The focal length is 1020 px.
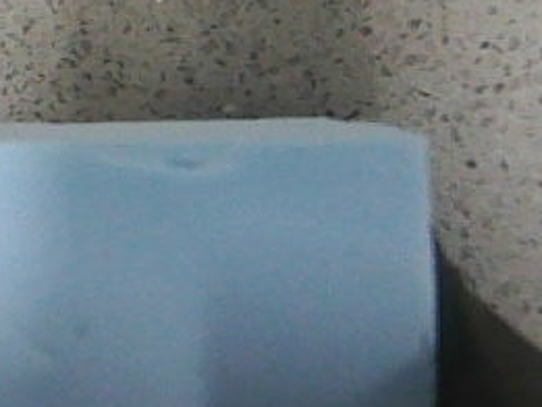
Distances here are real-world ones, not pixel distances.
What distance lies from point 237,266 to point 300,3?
0.138 metres

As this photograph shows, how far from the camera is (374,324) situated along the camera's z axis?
9.7 cm

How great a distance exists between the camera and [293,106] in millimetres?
223

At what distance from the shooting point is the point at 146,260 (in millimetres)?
90

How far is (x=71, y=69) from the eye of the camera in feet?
0.766

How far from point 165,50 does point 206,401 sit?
0.479ft

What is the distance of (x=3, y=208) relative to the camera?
8.8 centimetres

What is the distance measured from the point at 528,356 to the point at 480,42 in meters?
0.128

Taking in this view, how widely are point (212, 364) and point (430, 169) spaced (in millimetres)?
132

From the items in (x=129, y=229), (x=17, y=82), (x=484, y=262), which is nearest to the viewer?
(x=129, y=229)

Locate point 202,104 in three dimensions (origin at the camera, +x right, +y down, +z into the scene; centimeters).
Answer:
(-1.5, -2.2, 22.7)

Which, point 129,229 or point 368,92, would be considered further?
point 368,92

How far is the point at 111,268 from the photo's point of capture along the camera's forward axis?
0.090 meters

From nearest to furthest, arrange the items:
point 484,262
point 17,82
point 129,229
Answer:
point 129,229, point 484,262, point 17,82

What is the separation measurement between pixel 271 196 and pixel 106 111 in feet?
0.480

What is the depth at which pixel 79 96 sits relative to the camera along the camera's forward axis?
233 millimetres

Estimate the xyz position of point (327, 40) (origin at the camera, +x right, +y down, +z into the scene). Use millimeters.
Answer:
(12, -35, 220)

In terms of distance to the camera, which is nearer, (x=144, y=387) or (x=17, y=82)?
(x=144, y=387)

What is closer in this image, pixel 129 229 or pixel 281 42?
pixel 129 229

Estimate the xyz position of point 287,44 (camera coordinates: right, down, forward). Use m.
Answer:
(0.004, -0.035, 0.222)

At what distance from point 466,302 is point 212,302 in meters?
0.027

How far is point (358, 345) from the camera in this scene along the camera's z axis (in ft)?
0.317

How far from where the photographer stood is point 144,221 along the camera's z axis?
9.0cm
